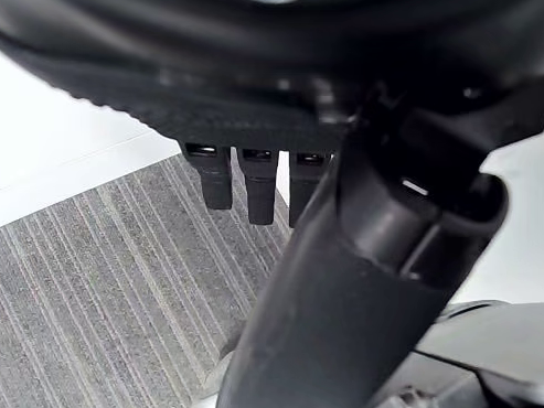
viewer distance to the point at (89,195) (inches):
25
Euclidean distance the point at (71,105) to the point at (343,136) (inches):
20
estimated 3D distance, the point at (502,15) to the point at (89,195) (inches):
27
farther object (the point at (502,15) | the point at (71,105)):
point at (71,105)
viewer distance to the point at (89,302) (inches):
23
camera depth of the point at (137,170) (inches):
26
